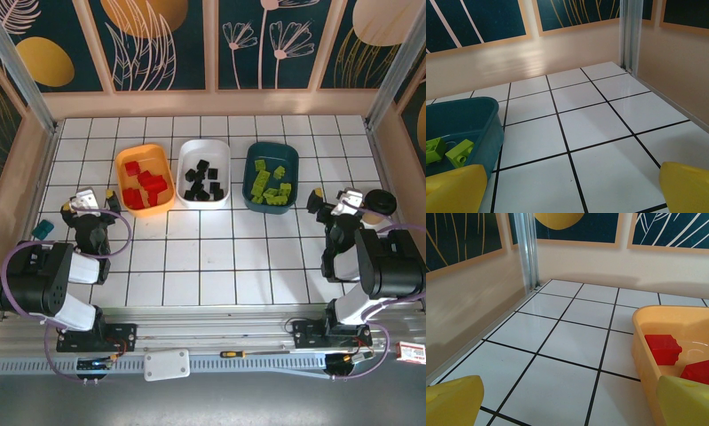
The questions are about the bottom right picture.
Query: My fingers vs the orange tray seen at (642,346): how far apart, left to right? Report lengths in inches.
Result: Right by 3.3 inches
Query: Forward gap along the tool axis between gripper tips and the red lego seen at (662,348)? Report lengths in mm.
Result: ~127 millimetres
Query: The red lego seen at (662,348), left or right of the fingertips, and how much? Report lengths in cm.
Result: Right by 12.8 centimetres
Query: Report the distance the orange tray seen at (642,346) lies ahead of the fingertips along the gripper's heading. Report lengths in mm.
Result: ~95 millimetres
